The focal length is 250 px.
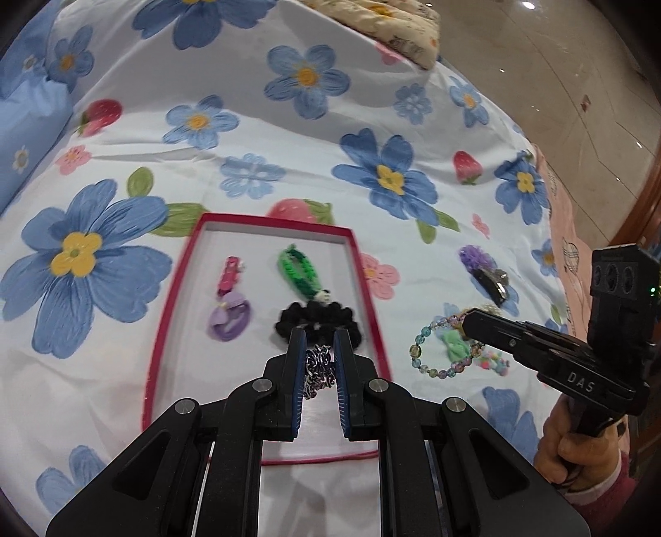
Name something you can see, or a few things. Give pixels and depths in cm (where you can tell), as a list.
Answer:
- purple hair tie (229,320)
- red-rimmed tray (165,313): 20.7 cm
- cushion (383,24)
- green braided band (299,271)
- black scrunchie (318,318): 25.7 cm
- silver chain (318,367)

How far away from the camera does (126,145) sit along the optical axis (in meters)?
0.325

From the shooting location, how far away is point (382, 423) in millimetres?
66

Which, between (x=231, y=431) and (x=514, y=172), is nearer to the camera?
(x=231, y=431)

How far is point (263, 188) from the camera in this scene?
404 mm

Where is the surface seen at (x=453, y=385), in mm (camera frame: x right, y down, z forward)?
(167, 141, 260)

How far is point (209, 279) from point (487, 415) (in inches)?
14.22

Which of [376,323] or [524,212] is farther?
[524,212]

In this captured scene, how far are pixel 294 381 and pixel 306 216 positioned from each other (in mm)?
326

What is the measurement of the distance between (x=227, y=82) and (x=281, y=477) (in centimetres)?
57.6

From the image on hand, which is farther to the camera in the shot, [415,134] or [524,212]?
[524,212]

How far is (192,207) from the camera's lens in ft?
1.085

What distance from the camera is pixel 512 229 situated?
2.022ft

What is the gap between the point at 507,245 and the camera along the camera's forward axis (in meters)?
0.617

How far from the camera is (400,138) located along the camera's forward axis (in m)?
0.539

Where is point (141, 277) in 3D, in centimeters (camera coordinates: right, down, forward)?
(-19.9, 0.7, 23.5)

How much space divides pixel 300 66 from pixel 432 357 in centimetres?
54.5

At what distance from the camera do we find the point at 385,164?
1.802ft
